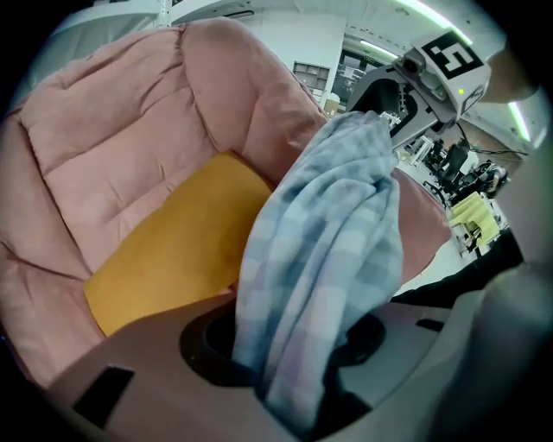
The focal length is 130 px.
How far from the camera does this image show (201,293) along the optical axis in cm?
12.9

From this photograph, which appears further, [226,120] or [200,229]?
[226,120]

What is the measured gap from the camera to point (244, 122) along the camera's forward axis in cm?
20.1

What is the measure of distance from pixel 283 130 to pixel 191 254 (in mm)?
221

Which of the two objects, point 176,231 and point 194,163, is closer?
point 176,231

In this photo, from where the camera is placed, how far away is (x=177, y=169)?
20.3 cm

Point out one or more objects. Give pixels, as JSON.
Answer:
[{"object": "cloth", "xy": [328, 234]}]

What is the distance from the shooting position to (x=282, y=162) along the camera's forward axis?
0.202 m

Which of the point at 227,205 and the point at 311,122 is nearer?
the point at 227,205

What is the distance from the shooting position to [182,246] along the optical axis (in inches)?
5.00

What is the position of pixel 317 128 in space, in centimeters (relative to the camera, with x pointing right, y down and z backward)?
(6.1, -15.0, -17.8)

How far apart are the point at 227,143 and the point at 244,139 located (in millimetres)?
38

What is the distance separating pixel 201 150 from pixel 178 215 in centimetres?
15.9

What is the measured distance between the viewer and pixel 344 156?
0.345 feet

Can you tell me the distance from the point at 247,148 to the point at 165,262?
220 mm

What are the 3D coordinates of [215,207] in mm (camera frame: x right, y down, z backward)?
(-79, -17, -151)

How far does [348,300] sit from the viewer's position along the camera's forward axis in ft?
0.207

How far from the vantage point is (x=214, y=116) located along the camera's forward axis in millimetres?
193
